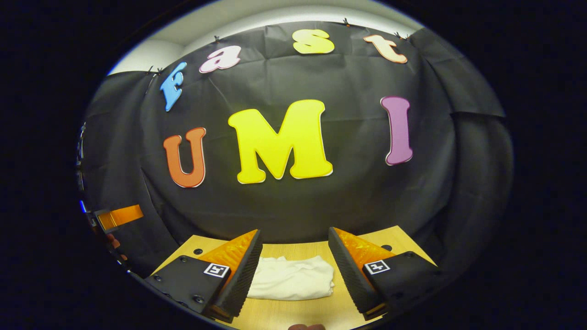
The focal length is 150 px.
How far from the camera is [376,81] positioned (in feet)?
1.449

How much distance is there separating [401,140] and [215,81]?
829 mm

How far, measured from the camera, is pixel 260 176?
0.526m

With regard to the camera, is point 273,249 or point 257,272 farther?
point 273,249

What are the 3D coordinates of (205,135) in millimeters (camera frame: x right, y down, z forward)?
(-359, -151, 505)

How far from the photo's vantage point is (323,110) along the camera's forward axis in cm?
47.5

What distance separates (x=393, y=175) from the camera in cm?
50.9

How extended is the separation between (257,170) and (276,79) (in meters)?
0.405

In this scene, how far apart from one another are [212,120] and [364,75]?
2.175ft

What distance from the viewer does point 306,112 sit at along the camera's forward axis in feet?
1.563

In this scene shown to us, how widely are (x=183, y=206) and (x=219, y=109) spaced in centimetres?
57.4

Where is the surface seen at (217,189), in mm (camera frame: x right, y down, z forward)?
(-323, 96, 551)

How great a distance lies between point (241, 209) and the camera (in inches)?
22.26

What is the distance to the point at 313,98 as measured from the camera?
473mm

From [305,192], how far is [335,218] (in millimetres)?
188

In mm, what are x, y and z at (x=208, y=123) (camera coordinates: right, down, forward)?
(-348, -210, 496)

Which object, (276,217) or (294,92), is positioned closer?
(294,92)

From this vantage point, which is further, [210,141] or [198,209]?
[198,209]

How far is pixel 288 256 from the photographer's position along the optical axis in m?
0.514

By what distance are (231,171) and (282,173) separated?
19.9 cm

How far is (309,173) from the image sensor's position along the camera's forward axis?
1.681 ft
